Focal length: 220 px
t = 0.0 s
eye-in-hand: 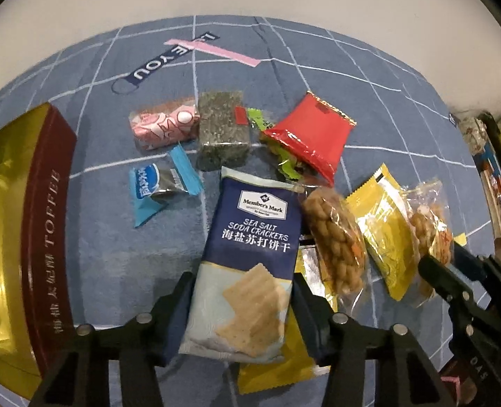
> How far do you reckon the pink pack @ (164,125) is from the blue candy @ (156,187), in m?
Approximately 0.05m.
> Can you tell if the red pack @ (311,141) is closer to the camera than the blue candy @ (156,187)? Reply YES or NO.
NO.
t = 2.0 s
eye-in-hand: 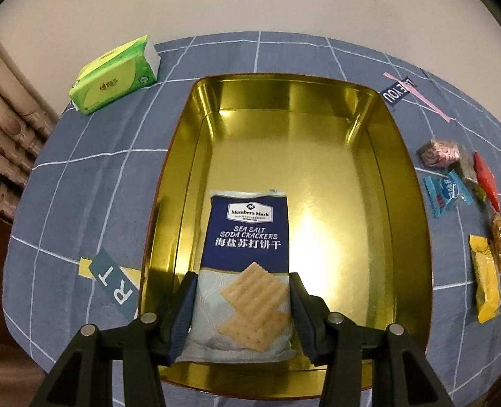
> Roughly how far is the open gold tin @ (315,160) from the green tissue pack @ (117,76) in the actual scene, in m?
Approximately 0.28m.
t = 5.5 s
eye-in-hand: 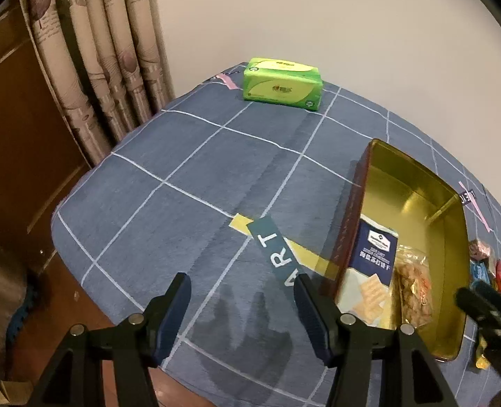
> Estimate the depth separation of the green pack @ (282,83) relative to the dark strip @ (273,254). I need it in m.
Approximately 0.12m.
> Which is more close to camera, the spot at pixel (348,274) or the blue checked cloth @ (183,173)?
The spot at pixel (348,274).
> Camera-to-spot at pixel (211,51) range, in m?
Approximately 0.52m.
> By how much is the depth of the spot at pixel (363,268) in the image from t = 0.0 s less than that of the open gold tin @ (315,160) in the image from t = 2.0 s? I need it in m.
0.06m.
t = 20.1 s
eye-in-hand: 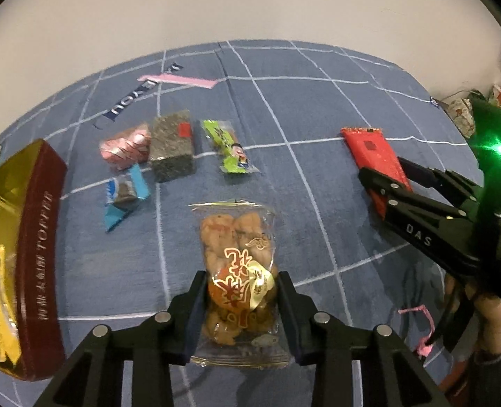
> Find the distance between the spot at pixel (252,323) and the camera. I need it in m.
Approximately 0.10m.
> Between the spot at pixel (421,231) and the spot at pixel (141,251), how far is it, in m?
Approximately 0.19m.
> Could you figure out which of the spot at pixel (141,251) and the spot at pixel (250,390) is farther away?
The spot at pixel (141,251).
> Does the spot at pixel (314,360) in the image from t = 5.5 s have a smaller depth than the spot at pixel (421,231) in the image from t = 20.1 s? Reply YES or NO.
NO.
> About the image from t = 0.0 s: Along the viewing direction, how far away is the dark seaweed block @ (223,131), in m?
Approximately 0.14m.
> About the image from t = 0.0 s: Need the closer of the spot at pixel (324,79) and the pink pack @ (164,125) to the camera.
The pink pack @ (164,125).
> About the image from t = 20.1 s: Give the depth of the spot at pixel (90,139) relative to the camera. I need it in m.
Approximately 0.20m.
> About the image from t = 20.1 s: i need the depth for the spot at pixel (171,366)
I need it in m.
Approximately 0.11m.
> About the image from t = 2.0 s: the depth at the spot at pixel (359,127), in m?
Approximately 0.20m.
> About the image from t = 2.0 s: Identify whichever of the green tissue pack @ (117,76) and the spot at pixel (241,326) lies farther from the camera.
The green tissue pack @ (117,76).
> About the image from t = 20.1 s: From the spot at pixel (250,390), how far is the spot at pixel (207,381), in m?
Approximately 0.03m.
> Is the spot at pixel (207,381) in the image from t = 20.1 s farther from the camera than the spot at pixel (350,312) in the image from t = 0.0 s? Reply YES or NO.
NO.
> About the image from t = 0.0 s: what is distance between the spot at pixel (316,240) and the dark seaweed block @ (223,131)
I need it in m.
Approximately 0.09m.
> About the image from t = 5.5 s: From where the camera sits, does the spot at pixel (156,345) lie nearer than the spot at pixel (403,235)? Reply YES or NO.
YES.
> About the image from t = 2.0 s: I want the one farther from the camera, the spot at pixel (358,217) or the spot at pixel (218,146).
The spot at pixel (218,146).
